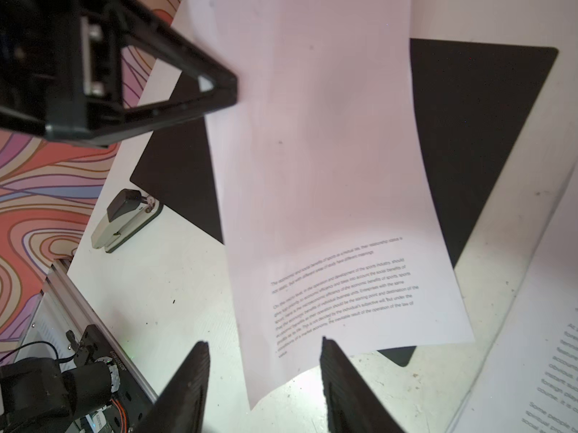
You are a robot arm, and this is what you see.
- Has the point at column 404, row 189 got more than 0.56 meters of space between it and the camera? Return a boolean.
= False
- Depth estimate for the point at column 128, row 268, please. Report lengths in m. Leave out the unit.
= 0.401
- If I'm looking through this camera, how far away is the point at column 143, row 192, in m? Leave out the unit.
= 0.422
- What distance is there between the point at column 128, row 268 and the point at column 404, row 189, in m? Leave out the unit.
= 0.440
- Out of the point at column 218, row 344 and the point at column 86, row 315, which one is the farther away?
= point at column 86, row 315
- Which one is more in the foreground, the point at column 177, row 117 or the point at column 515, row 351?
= point at column 177, row 117
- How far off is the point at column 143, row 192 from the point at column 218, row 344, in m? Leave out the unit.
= 0.287
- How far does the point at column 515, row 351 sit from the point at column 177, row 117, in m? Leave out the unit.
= 0.299
